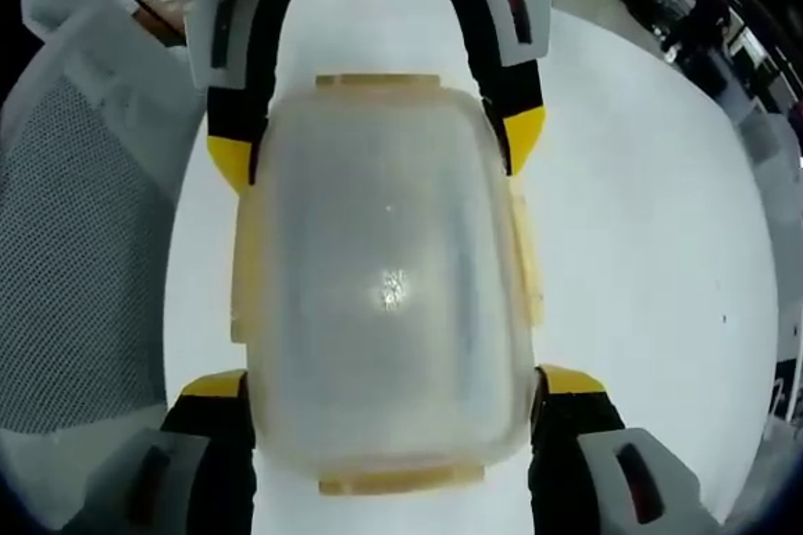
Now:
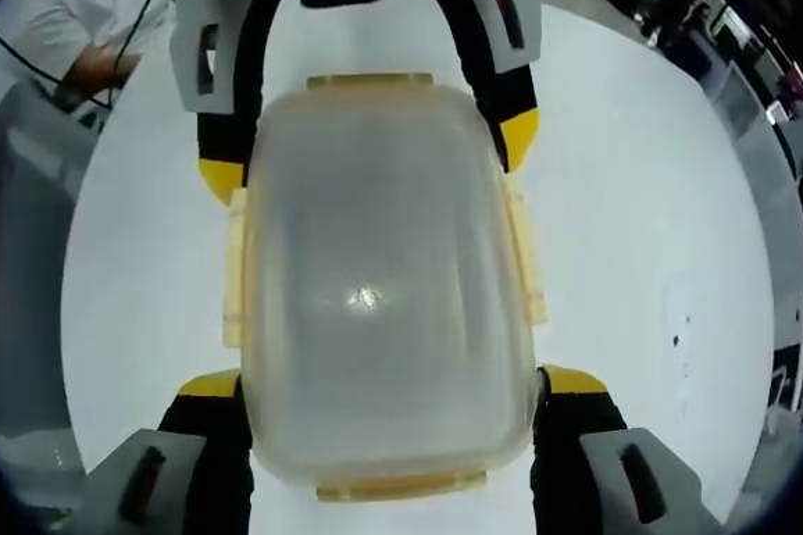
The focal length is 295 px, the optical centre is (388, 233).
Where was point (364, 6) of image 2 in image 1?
hidden
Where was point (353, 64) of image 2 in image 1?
hidden
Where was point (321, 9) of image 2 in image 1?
hidden
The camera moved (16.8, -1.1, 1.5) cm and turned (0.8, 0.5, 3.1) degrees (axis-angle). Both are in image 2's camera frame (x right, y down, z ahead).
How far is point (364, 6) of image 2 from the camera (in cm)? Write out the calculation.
Same point in image 1: hidden, so can't triangulate
Depth ≈ 26.9 cm
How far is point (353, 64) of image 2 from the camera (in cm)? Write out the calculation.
Same point in image 1: hidden, so can't triangulate
Depth ≈ 22.9 cm
